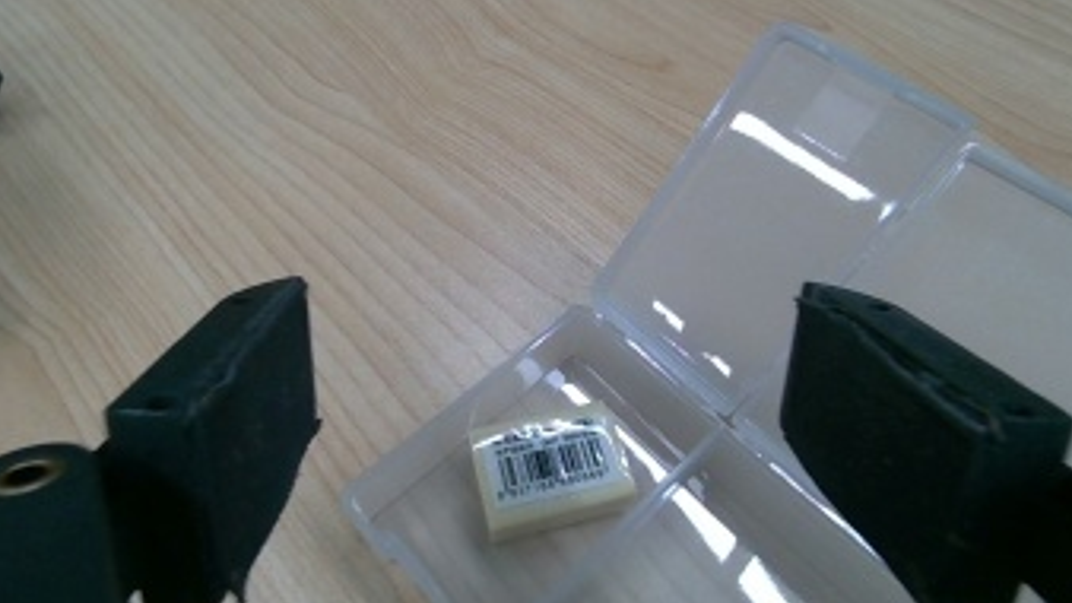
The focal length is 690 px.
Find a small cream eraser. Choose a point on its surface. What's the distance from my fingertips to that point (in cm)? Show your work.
Where the fingertips would meet: pixel (548, 341), depth ≈ 11.2 cm
Small cream eraser: pixel (553, 468), depth ≈ 14.8 cm
Forward = object depth − fingertip depth = 14.8 − 11.2 = 3.6 cm
Right of the fingertips ≈ 0.4 cm
Down from the fingertips ≈ 2.9 cm
Total distance = √(forward² + right² + down²) = √(3.6² + 0.4² + 2.9²) = 4.6 cm
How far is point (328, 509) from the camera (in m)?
0.157
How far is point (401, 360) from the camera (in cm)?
17.9
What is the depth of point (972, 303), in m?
0.130
